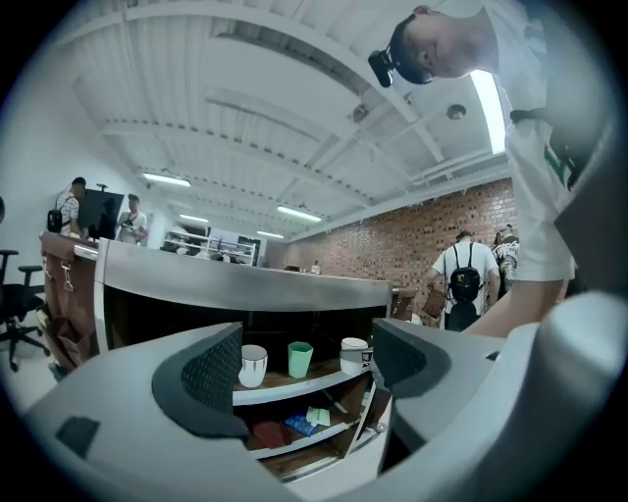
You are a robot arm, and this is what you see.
the white mug at (253,366) distance to camera: 0.29 m
the white mug at (253,366) distance from the surface at (345,170): 2.97 m
camera proximity the surface at (196,241) vs the green cup at (301,358): The green cup at (301,358)
camera-to-surface at (399,279) distance: 2.52 m
